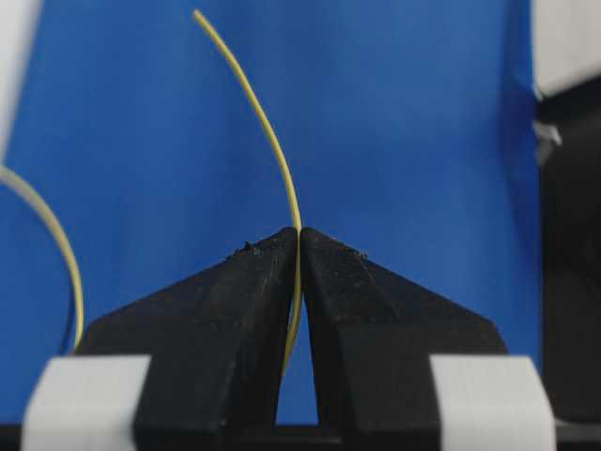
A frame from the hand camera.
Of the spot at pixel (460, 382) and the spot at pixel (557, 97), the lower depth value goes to the spot at pixel (460, 382).
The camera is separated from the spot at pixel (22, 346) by 0.249 m.
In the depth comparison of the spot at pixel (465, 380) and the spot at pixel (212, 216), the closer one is the spot at pixel (465, 380).
